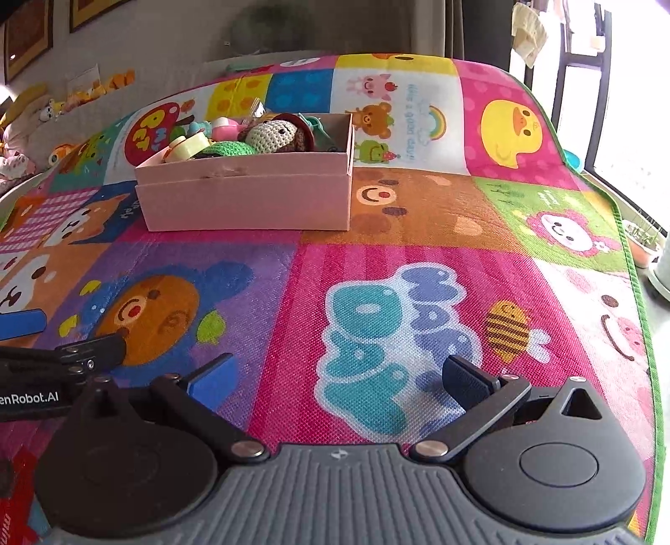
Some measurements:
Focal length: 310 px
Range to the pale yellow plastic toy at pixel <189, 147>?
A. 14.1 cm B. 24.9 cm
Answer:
B
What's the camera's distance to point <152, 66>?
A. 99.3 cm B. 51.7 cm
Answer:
A
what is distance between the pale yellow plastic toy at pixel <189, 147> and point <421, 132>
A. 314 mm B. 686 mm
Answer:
A
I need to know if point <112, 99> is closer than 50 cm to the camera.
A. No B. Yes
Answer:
A
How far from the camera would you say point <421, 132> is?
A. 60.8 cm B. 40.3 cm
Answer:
B
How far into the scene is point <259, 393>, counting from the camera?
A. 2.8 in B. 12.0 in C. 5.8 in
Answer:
C
